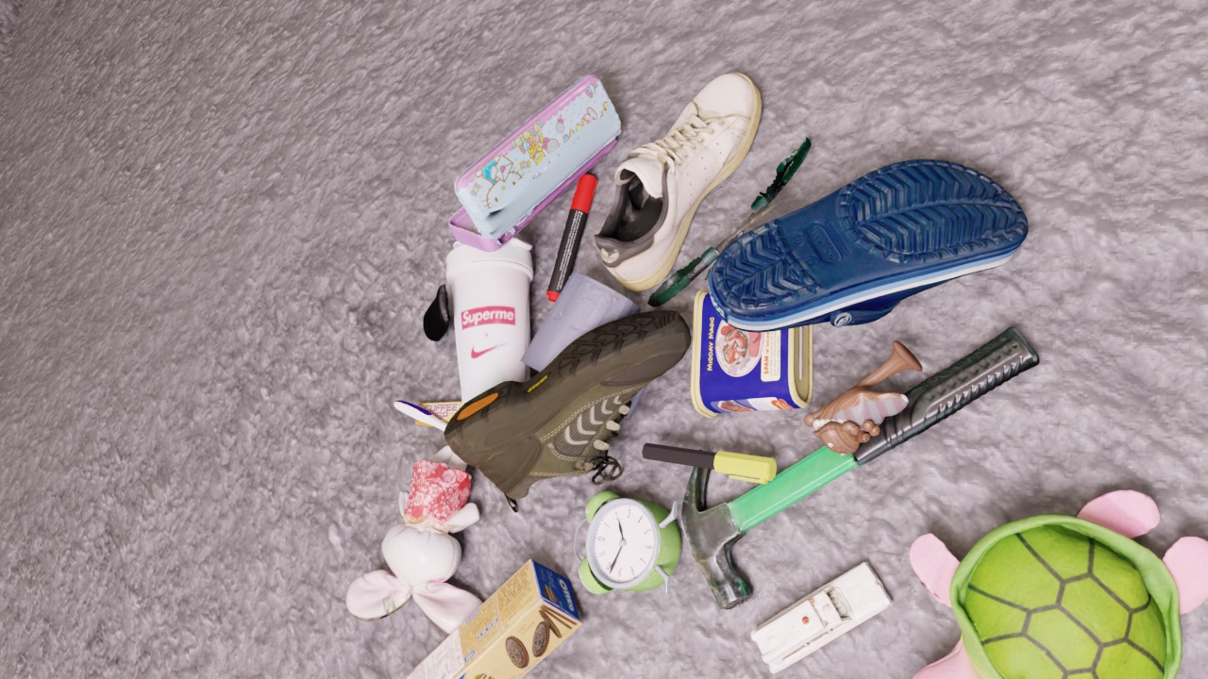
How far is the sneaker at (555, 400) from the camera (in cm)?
77.8
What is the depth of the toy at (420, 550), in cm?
89.5
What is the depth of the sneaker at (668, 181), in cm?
85.2
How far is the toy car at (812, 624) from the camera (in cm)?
68.0
